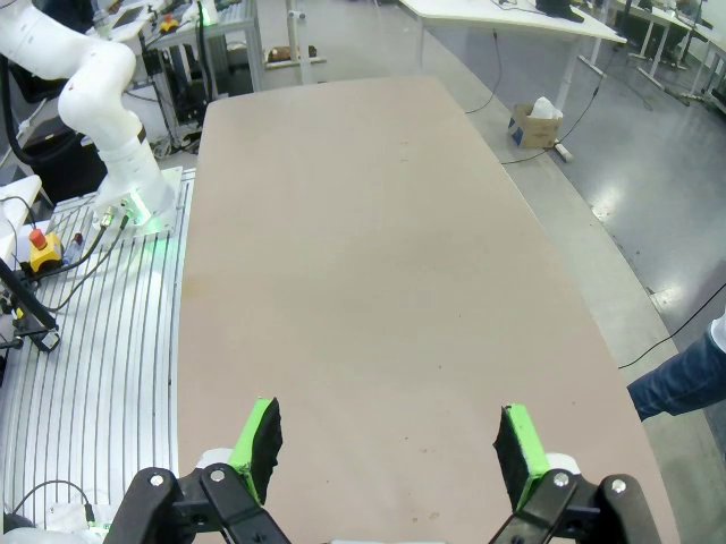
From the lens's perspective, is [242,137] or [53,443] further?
[242,137]

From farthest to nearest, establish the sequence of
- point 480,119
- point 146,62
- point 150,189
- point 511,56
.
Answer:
point 511,56
point 480,119
point 146,62
point 150,189

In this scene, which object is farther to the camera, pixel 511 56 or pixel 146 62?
pixel 511 56

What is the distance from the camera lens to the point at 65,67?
536mm

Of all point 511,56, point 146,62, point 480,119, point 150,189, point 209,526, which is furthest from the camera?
point 511,56

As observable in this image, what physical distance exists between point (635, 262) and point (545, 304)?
1.69 meters

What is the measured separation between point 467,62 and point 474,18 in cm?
191.3

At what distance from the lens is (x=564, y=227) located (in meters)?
1.92

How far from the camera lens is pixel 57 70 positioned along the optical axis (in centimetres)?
52.9

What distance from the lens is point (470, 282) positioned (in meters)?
0.59

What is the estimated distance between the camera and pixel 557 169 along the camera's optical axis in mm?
2208

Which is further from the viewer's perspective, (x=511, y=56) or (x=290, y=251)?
(x=511, y=56)

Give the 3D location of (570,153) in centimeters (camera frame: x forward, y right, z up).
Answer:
(230.9, 133.4, 85.7)

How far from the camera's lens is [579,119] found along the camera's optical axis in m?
2.60

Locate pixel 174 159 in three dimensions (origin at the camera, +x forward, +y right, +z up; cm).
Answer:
(221.1, -115.6, 77.1)

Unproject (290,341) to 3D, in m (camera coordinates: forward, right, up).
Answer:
(0.535, -0.098, -0.075)

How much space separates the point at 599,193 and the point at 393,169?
6.315 feet

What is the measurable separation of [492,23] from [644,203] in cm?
147.1

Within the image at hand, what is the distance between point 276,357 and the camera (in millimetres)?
520

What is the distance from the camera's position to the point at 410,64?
3024 mm

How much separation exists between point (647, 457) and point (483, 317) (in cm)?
31.1

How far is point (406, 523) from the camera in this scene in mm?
397

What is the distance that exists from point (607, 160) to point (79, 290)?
2862 millimetres
